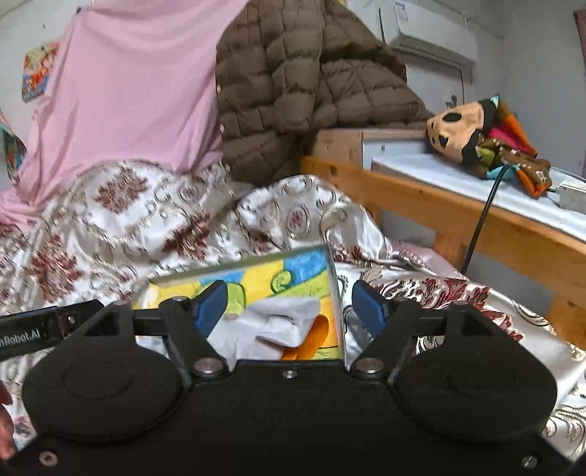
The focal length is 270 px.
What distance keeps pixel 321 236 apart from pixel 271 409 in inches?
18.35

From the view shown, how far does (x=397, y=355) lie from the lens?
0.061m

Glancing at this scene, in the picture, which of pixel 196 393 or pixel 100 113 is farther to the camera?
pixel 100 113

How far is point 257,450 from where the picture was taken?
0.036 metres

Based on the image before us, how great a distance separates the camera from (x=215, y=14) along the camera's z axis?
34.87 inches

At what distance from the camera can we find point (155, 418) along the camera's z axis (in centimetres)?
3.9

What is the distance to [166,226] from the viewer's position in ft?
2.110

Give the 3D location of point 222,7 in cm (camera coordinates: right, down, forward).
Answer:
(-34.6, -104.9, 88.8)

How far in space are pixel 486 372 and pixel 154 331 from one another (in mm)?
98

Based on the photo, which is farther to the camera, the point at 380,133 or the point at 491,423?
the point at 380,133

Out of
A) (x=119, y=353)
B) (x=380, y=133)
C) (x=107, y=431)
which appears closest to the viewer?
(x=107, y=431)

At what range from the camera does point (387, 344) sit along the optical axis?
0.067 meters

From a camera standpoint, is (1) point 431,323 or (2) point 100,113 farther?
(2) point 100,113

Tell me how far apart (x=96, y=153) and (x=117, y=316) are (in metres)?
1.087

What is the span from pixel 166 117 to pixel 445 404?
1.151 metres

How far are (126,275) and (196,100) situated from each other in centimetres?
77.4

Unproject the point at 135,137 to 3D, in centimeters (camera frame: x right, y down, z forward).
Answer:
(-63.2, -38.2, 88.0)

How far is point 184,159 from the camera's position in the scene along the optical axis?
38.46 inches

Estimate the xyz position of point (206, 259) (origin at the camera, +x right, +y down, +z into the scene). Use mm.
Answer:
(-220, 58, 631)

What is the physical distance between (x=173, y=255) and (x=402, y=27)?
1.946m

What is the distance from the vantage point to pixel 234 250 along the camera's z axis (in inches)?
24.87

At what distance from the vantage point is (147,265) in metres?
0.557

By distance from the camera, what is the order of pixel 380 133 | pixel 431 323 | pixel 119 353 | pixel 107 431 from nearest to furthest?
pixel 107 431 < pixel 119 353 < pixel 431 323 < pixel 380 133
